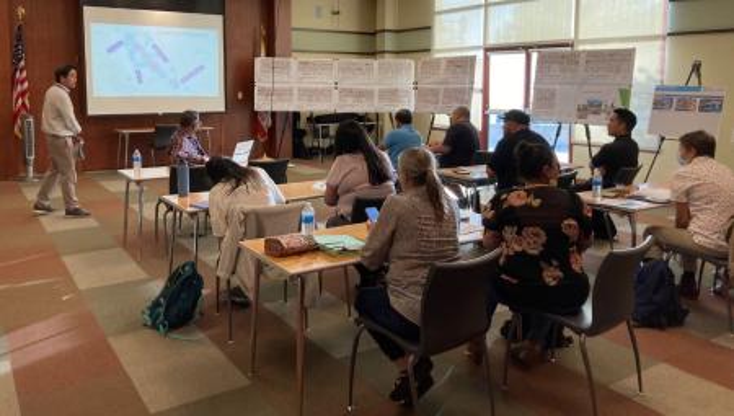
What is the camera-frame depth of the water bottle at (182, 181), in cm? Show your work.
Edges: (182, 161), (183, 196)
Physical size across the view ≈ 24.7 cm
Apparent size = √((183 − 182)² + (196 − 161)²) = 35 px
Focal length ≈ 620 px
Depth = focal length × physical size ÷ apparent size = 620 × 24.7 ÷ 35 = 437.5 cm
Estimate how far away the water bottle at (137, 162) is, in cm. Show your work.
Edges: (136, 147), (138, 178)
Physical size across the view ≈ 24.9 cm
Apparent size = √((138 − 136)² + (178 − 147)²) = 31 px
Depth = focal length × physical size ÷ apparent size = 620 × 24.9 ÷ 31 = 498.0 cm
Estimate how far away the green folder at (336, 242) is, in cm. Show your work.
Edges: (315, 242), (364, 242)
Physical size across the view ≈ 22.3 cm
Apparent size = 364 − 315 = 49 px
Depth = focal length × physical size ÷ apparent size = 620 × 22.3 ÷ 49 = 282.2 cm
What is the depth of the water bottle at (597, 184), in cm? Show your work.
Edges: (597, 167), (596, 199)
Physical size across the view ≈ 22.7 cm
Apparent size = √((597 − 596)² + (199 − 167)²) = 32 px
Depth = focal length × physical size ÷ apparent size = 620 × 22.7 ÷ 32 = 439.8 cm
